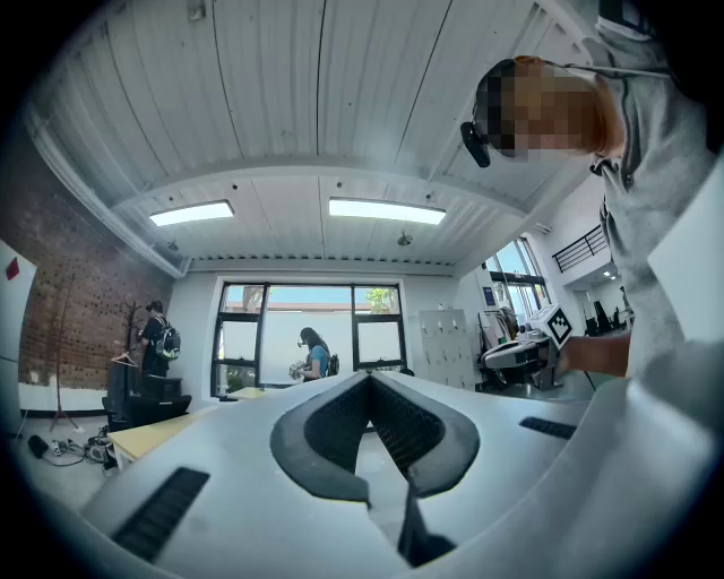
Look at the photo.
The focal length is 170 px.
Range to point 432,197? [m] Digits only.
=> 1.717
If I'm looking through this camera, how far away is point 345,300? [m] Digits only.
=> 3.116
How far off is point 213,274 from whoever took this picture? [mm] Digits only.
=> 2499
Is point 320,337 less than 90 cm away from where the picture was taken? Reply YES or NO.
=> NO
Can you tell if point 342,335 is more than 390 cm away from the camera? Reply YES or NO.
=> NO
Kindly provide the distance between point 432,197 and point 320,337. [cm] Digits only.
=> 207.0
